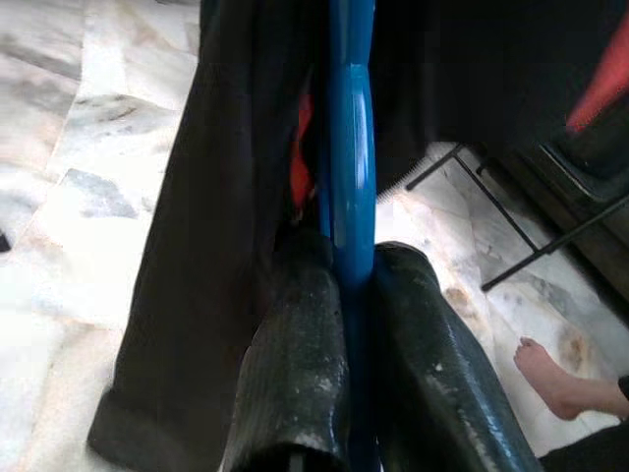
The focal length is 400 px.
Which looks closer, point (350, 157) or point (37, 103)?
point (350, 157)

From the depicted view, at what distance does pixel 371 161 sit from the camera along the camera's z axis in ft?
0.260

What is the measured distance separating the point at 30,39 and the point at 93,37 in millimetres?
162

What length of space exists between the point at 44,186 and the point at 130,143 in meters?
0.230

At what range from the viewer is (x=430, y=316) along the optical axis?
6.3 cm

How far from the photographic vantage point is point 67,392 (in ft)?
2.249

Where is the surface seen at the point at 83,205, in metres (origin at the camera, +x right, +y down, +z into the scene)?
(-0.521, -0.068, 0.882)

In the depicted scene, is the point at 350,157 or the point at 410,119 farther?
the point at 410,119

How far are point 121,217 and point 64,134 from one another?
27.9 centimetres

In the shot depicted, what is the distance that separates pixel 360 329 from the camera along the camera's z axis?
76 millimetres

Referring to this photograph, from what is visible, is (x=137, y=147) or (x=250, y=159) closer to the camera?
(x=250, y=159)

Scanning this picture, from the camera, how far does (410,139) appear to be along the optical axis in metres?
0.120

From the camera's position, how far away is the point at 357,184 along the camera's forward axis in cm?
7.6

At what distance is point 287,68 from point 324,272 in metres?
0.057

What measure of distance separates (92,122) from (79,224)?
1.039 feet

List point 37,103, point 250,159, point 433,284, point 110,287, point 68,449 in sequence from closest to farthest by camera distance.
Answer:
point 433,284 < point 250,159 < point 68,449 < point 110,287 < point 37,103

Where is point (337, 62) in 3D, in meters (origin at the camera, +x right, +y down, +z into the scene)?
(0.004, -0.037, 0.084)

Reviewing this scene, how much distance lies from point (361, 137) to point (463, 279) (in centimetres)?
125.7

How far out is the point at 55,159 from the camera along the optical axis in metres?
0.918

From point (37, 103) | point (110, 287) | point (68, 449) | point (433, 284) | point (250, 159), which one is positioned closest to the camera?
point (433, 284)

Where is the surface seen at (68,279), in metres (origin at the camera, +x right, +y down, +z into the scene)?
(-0.494, 0.087, 0.786)

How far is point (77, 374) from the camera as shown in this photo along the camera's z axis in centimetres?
70.5

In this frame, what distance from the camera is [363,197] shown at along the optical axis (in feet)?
0.250
